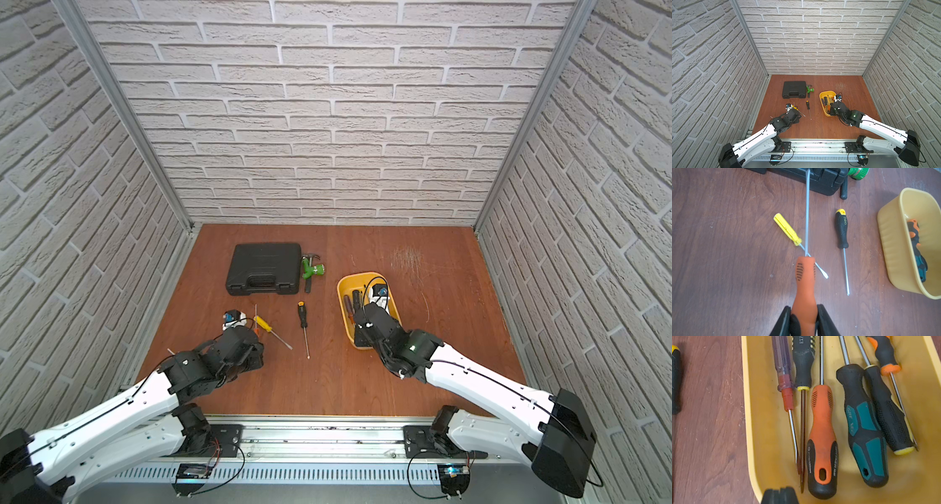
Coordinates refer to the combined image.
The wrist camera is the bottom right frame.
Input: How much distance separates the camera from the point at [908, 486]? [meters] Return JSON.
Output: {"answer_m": 0.23}
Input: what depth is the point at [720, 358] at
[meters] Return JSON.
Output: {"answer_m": 0.29}
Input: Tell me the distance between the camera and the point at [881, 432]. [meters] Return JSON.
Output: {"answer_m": 0.22}
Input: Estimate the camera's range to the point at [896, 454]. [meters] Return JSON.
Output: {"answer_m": 0.23}
